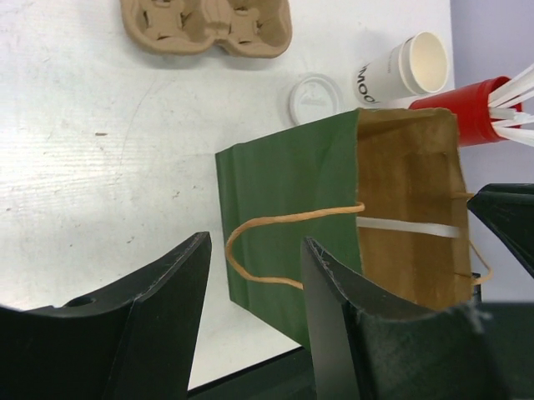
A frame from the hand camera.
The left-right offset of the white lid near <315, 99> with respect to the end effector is 0.079 meters to the right.
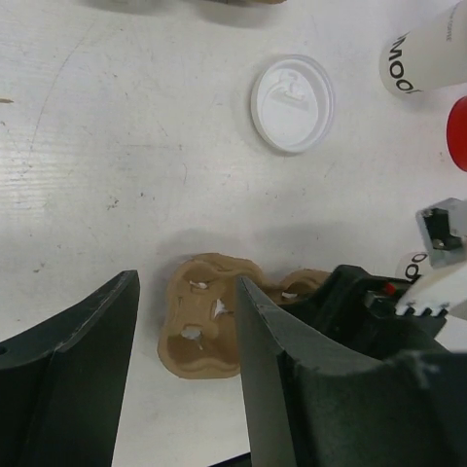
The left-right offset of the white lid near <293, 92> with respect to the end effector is 0.098 meters to the right.
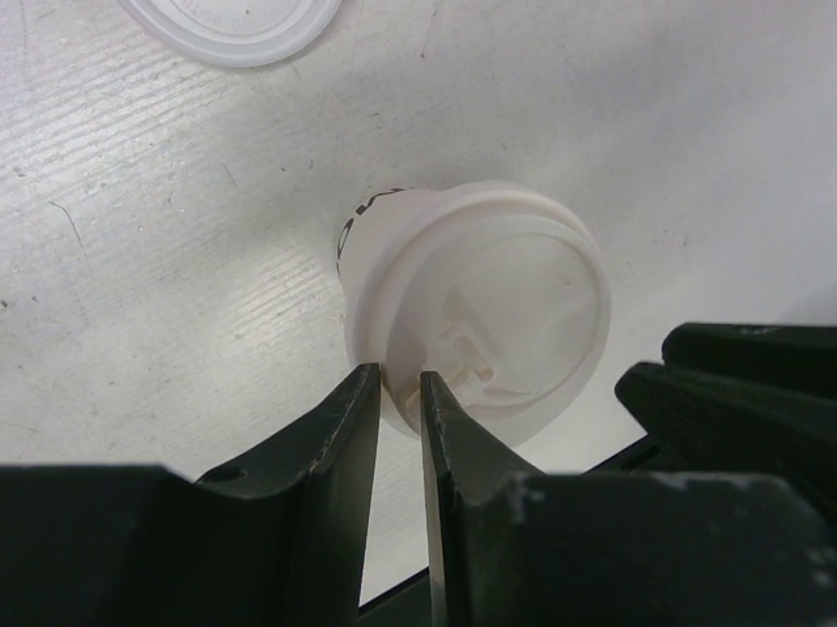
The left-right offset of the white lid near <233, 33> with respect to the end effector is 0.069 meters to the left.
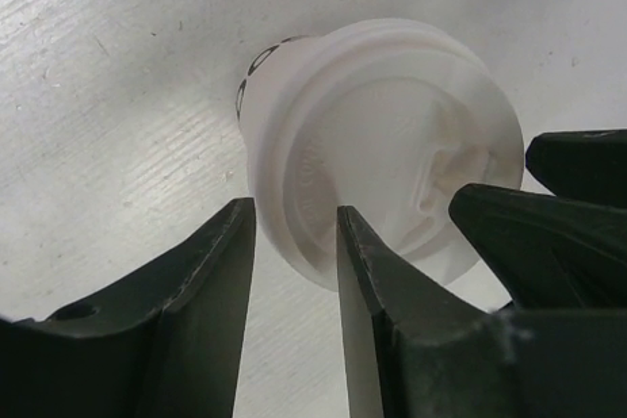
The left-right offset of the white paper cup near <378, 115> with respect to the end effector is 0.024 meters to the right.
